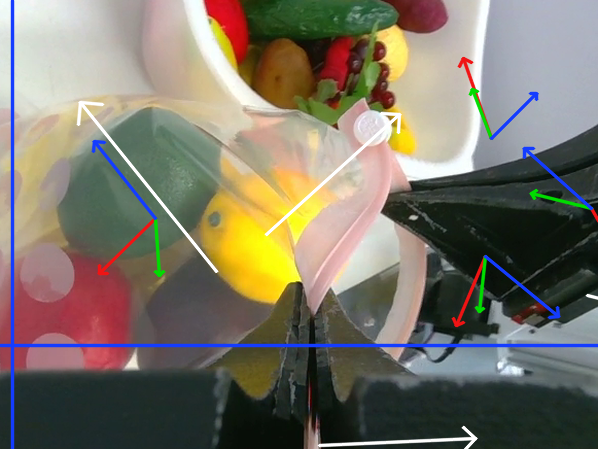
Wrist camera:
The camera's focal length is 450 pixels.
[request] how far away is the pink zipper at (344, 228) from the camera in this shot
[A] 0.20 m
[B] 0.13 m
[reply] B
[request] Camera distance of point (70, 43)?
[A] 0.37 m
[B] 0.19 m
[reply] A
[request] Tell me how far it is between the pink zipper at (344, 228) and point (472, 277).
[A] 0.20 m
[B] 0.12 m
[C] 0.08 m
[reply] B
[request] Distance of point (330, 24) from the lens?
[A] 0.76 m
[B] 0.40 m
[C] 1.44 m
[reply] B
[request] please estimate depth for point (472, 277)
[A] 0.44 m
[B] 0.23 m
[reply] B
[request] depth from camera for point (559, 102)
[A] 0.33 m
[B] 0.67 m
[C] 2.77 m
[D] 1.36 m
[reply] B
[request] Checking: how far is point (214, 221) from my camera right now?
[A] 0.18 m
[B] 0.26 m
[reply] A
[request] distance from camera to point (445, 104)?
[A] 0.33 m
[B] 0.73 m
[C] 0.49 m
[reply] C
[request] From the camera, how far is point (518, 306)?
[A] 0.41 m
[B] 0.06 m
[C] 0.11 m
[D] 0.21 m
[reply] D
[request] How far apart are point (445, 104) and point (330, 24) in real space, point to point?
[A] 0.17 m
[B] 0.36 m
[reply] A
